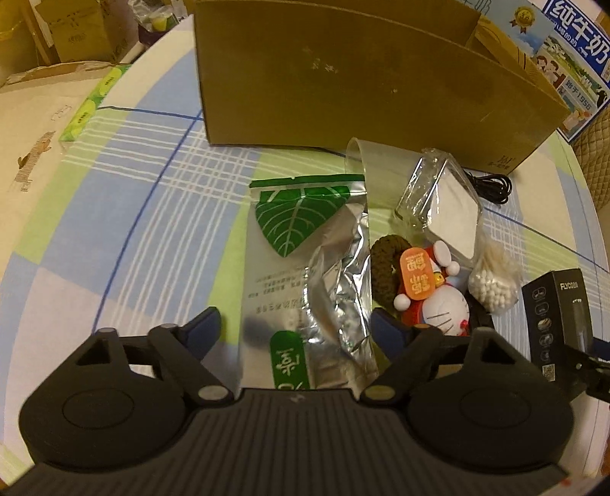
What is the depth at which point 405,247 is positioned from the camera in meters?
0.174

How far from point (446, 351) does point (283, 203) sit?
11.3cm

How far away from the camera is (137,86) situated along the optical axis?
240 millimetres

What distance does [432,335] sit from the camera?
9.0 cm

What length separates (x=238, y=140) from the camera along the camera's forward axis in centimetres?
21.6

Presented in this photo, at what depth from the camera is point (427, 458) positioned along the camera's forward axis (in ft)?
0.124

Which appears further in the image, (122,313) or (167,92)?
(167,92)

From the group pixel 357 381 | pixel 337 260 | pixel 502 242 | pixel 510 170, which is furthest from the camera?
pixel 510 170

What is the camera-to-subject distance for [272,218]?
0.158 meters

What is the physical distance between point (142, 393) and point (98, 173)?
21.5 centimetres

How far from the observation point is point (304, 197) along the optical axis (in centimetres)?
15.8

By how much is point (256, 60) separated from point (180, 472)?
187mm

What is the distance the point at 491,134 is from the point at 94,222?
1.130 feet

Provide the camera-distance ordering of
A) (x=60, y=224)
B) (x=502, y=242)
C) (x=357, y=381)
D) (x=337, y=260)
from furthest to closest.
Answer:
(x=502, y=242) → (x=60, y=224) → (x=337, y=260) → (x=357, y=381)

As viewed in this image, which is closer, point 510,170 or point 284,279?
point 284,279

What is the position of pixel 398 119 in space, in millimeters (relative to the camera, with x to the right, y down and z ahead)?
(79, -95, 197)

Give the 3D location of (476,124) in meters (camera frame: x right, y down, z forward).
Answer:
(0.153, -0.101, 0.193)

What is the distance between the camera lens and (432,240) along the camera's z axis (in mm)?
173

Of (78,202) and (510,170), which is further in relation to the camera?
(510,170)

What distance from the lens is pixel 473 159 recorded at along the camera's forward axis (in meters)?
0.241

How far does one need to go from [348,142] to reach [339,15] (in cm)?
11.5

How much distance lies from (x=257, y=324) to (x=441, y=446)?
4.26 inches

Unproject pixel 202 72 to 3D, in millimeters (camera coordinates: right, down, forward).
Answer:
(-60, -108, 150)
